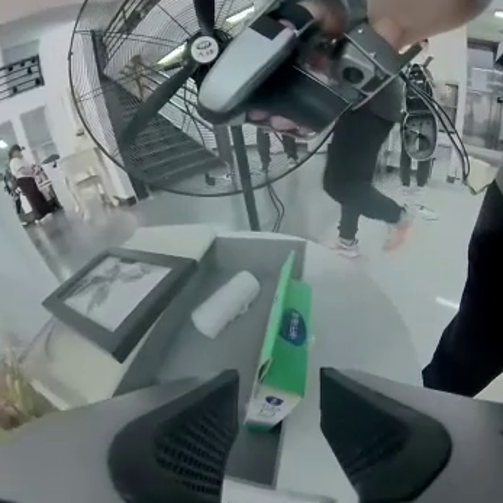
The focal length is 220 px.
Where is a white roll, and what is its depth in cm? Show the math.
Pixel: (223, 302)
Endpoints: (196, 329), (256, 279)
Size in pixels = sqrt((256 - 196)^2 + (329 - 279)^2) = 78 px
Physical size ≈ 8.4 cm
Depth = focal length * physical size / size in pixels = 220 * 8.4 / 78 = 23.7 cm
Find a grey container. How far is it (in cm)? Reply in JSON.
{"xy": [252, 254], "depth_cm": 28.1}
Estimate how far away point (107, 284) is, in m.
0.189
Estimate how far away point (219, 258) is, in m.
0.290
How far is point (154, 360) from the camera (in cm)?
16.4
